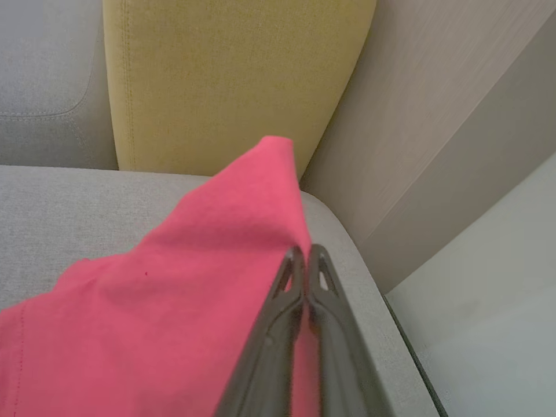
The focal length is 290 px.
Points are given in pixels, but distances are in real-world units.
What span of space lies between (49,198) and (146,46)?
184 millimetres

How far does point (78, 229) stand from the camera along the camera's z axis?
0.857 feet

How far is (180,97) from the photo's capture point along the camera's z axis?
14.49 inches

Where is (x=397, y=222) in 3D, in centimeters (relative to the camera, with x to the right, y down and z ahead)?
(17.1, 1.9, 39.6)

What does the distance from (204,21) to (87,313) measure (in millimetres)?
294

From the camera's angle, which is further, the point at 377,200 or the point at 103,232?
the point at 377,200

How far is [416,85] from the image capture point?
0.337m

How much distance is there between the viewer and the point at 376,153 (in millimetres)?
402

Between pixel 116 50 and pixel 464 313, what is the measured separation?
61.7 centimetres

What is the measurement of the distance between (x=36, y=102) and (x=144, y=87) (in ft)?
0.591

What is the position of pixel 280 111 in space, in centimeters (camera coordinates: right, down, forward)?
(0.4, -13.4, 41.0)

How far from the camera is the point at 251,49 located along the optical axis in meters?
0.342

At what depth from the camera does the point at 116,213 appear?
0.946 feet

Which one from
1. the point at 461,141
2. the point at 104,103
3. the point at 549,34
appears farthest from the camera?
the point at 104,103

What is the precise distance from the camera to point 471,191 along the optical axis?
14.64 inches

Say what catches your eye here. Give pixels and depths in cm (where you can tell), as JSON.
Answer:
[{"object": "garment", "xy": [175, 301]}, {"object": "beige wall", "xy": [453, 116], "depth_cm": 29.8}]

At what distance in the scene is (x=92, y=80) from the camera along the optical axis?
489 mm

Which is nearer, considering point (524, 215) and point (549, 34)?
point (549, 34)
